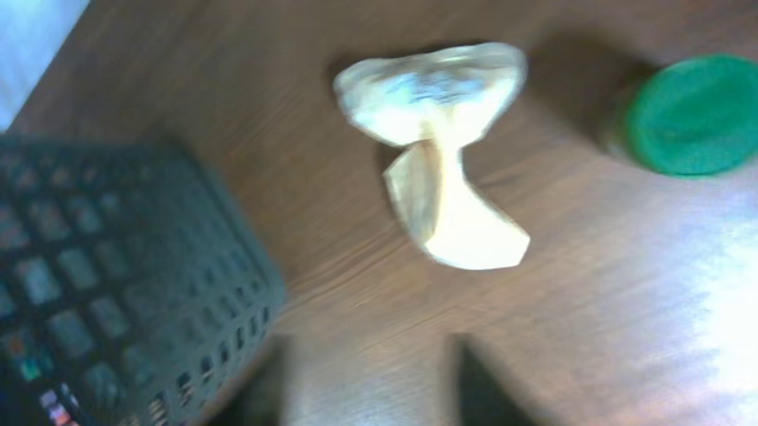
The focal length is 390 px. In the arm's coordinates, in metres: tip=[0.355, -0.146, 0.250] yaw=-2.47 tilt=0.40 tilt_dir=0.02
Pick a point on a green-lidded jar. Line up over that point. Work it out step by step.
Green-lidded jar: pixel (685, 126)
Spot straight below the gripper: (461, 213)
Error right in the image: about 0.121 m
Error up in the image: about 0.060 m
Image right, in the arm's axes = (cos(yaw), sin(yaw)) = (cos(-2.47), sin(-2.47)) = (-0.783, -0.622)
Image up, in the arm's axes = (-sin(yaw), cos(yaw)) = (0.622, -0.783)
Move = error right * image right + error up * image up = 0.121 * (-0.783, -0.622) + 0.060 * (0.622, -0.783) = (-0.057, -0.122) m
Goal = tip + move = (0.355, -0.146) + (-0.057, -0.122) = (0.298, -0.268) m
Length of the move = sqrt((-0.057)^2 + (-0.122)^2) = 0.135 m
Already lined up (within 0.02 m)? 0.135 >= 0.02, so no
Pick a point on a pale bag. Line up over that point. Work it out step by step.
Pale bag: pixel (424, 101)
Spot straight below the gripper: (461, 213)
Error right in the image: about -0.028 m
Error up in the image: about 0.077 m
Image right, in the arm's axes = (cos(yaw), sin(yaw)) = (cos(-2.47), sin(-2.47)) = (-0.783, -0.622)
Image up, in the arm's axes = (-sin(yaw), cos(yaw)) = (0.622, -0.783)
Move = error right * image right + error up * image up = -0.028 * (-0.783, -0.622) + 0.077 * (0.622, -0.783) = (0.070, -0.043) m
Goal = tip + move = (0.355, -0.146) + (0.070, -0.043) = (0.425, -0.189) m
Length of the move = sqrt(0.070^2 + (-0.043)^2) = 0.082 m
Already lined up (within 0.02 m)? 0.082 >= 0.02, so no
